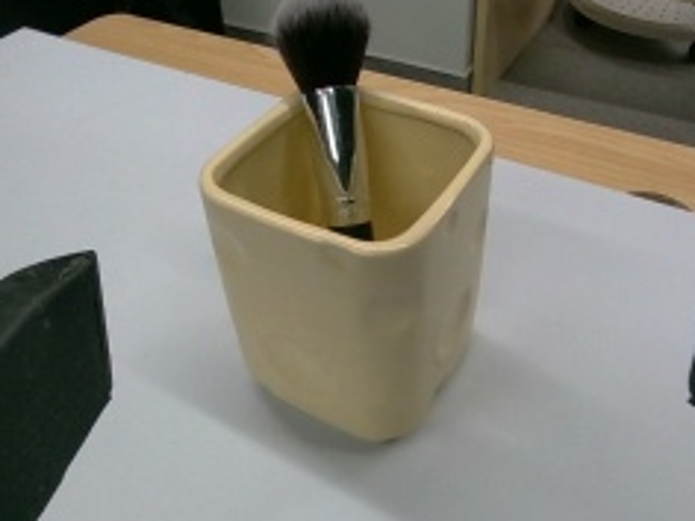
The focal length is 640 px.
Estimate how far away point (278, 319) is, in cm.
22.0
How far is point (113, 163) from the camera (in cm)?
41.4
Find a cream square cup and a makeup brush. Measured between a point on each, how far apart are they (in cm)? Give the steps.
Cream square cup: pixel (351, 307), depth ≈ 19.3 cm
Makeup brush: pixel (319, 22), depth ≈ 22.1 cm
Offset in the image plane ≈ 9.6 cm
Depth offset = 22.1 - 19.3 = 2.8 cm
Distance = √(offset in the image plane² + depth offset²) = √(9.6² + 2.8²) = 10.0 cm
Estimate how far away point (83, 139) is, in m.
0.438
